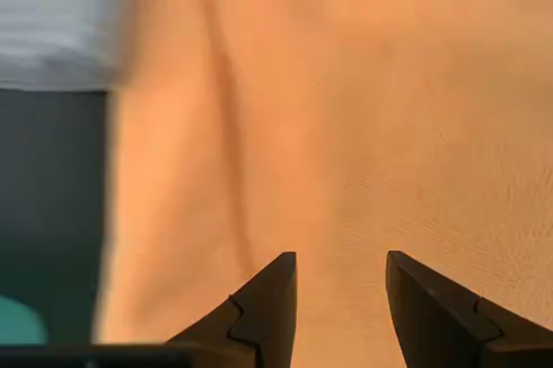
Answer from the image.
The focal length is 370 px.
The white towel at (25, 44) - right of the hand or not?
no
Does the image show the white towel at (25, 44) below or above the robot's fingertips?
above
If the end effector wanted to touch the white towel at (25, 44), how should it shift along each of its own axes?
left 13.7cm, up 6.8cm, forward 7.8cm
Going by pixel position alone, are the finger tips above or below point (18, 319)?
above
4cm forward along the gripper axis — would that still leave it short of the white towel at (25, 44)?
yes
